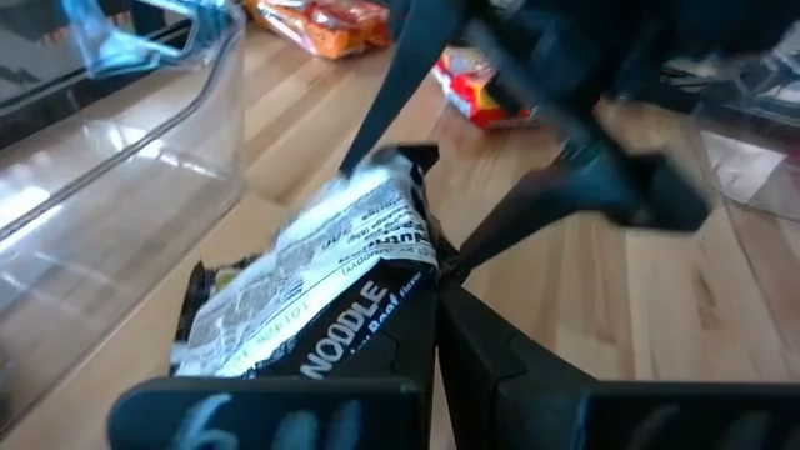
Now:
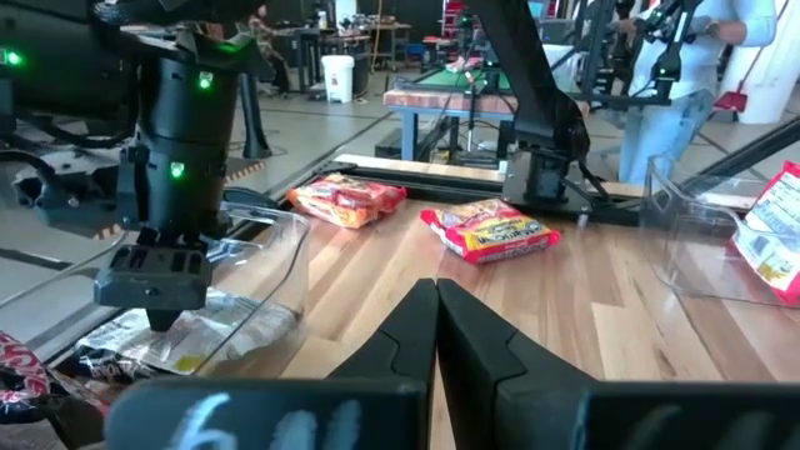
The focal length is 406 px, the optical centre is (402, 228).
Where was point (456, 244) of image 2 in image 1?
[463, 98]
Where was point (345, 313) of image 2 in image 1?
[302, 169]
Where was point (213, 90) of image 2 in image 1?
moved
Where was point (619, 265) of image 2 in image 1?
hidden
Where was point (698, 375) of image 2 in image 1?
[742, 310]
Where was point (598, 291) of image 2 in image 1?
hidden
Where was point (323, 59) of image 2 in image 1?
out of view
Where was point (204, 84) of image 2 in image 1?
out of view
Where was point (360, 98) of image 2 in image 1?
out of view
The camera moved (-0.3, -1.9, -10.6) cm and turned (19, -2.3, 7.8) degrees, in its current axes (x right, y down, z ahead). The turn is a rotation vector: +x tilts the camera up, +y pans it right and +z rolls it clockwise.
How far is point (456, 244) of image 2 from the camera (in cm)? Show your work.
Same point in image 1: (463, 98)
Lens distortion: small
Corrected for the turn = (463, 98) rotated by (-19, 2.3, -7.8) degrees = (468, 228)
Parallax in y = 228 - 244 = -16 px
Pixels from centre = 228 - 228 = 0 px
Depth = (focal length × move down - pixels from centre × move ahead) / parallax = (406 × (-1.9) - 0 × (-10.6)) / (-16) = (-771.4 - 0) / (-16) = -771.4 / (-16) = 48.2 cm
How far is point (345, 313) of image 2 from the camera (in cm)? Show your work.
Same point in image 1: (302, 169)
Lens distortion: small
Corrected for the turn = (302, 169) rotated by (-19, 2.3, -7.8) degrees = (320, 318)
Parallax in x = 320 - 345 = -25 px
Pixels from centre = 320 - 402 = -82 px
Depth = (focal length × move right - pixels from centre × move ahead) / parallax = (406 × (-0.3) - (-82) × (-10.6)) / (-25) = (-121.8 - 869.2) / (-25) = -991 / (-25) = 39.6 cm
